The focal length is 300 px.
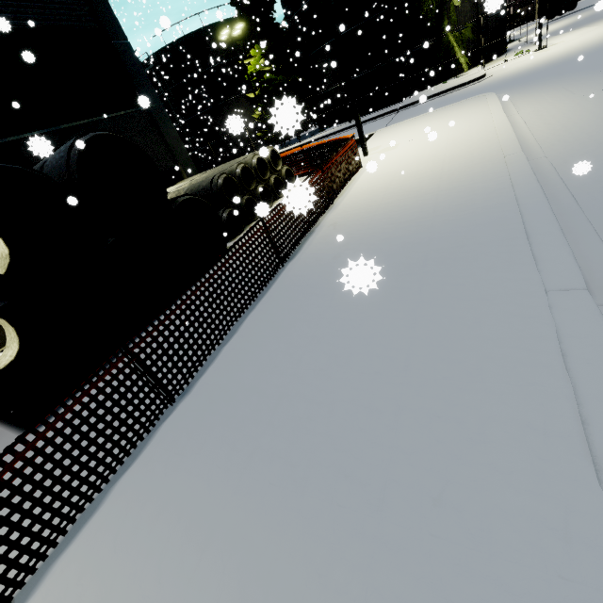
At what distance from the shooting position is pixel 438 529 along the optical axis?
75.7 inches

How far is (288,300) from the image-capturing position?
16.4 ft

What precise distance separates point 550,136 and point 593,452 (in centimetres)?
850

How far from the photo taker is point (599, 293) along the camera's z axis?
3.14m

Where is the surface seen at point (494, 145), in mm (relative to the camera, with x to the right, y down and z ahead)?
(4800, -3885, 7512)

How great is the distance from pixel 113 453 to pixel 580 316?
191 inches

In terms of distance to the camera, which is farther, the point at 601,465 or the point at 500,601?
the point at 601,465

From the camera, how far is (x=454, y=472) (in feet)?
7.10

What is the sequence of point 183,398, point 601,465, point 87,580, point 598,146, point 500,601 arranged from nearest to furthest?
1. point 500,601
2. point 601,465
3. point 87,580
4. point 183,398
5. point 598,146

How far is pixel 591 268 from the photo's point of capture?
344 cm

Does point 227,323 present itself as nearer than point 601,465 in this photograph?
No

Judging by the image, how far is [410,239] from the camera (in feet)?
16.8

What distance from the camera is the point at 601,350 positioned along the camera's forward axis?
7.99 feet

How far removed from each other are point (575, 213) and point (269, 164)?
9864mm

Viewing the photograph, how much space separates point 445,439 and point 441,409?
283mm

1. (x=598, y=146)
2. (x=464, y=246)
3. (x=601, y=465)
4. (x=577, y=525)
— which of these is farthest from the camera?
(x=598, y=146)

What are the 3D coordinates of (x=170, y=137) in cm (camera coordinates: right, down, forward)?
(-637, -796, 1460)

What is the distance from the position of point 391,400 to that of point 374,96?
29963 millimetres

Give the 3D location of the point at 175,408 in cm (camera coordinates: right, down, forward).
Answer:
(-160, 136, 384)

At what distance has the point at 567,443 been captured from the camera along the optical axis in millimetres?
2049

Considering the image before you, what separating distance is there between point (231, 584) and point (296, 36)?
36963 mm

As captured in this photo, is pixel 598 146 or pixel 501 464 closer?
pixel 501 464

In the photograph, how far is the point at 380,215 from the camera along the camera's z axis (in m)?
6.52
